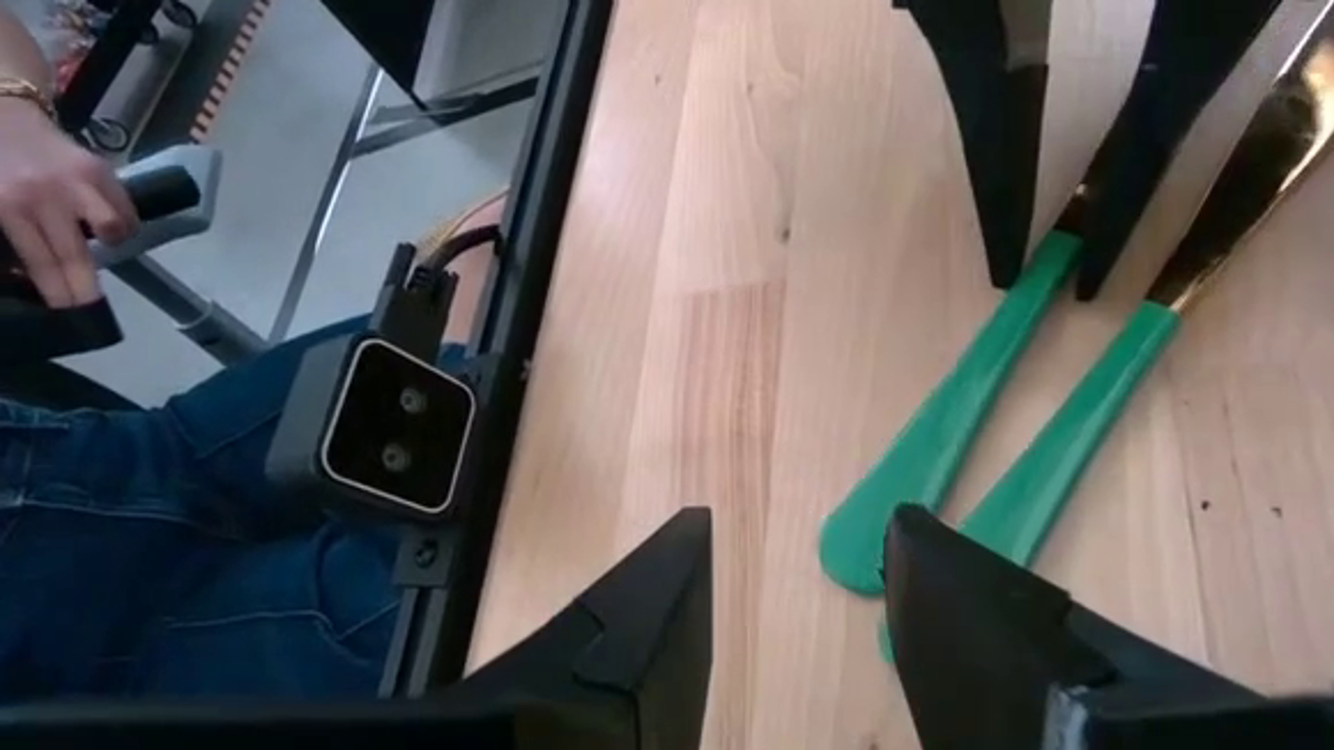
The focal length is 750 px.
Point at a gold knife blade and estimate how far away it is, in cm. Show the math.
Position in the image: (1289, 116)
Endpoints: (1250, 123), (1310, 165)
Size in the image = sqrt((1310 - 1250)**2 + (165 - 123)**2) = 73 px
True size ~ 1.7 cm
Distance = focal length * true size / size in the image = 750 * 1.7 / 73 = 17.5 cm
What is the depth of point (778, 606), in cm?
18.4
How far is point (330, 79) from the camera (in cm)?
224.6
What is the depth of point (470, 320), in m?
0.270
